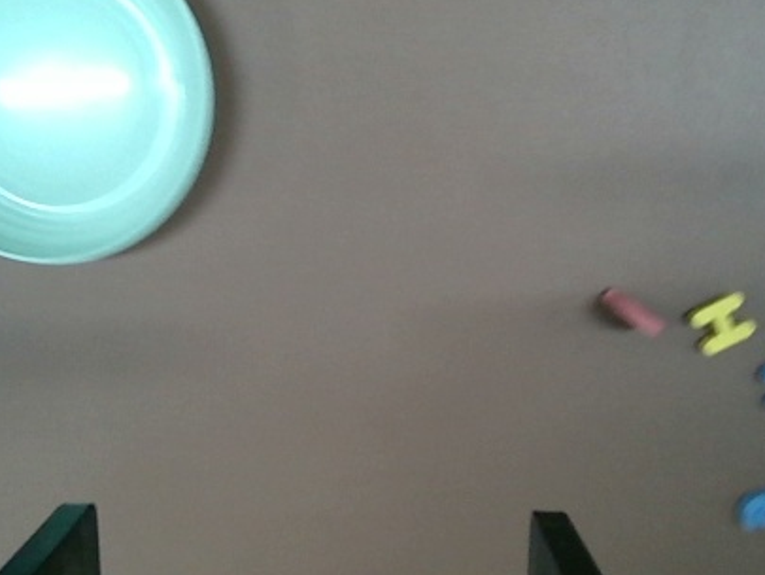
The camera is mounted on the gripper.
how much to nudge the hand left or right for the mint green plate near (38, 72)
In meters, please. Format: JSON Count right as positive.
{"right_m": -0.182}
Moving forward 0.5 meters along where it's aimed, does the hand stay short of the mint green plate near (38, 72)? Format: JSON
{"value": false}
